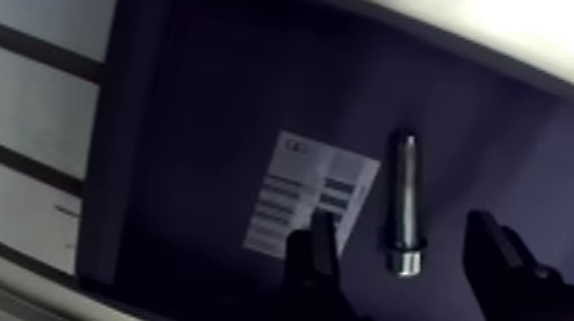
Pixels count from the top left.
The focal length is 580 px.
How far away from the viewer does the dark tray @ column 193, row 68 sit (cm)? roughly 18.9 cm
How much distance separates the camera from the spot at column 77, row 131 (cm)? roughly 21.0 cm
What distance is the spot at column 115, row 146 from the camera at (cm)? roughly 17.7 cm
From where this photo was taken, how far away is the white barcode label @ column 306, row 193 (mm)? roughly 205 mm
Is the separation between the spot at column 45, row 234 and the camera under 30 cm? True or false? true
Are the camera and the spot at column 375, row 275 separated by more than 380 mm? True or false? false
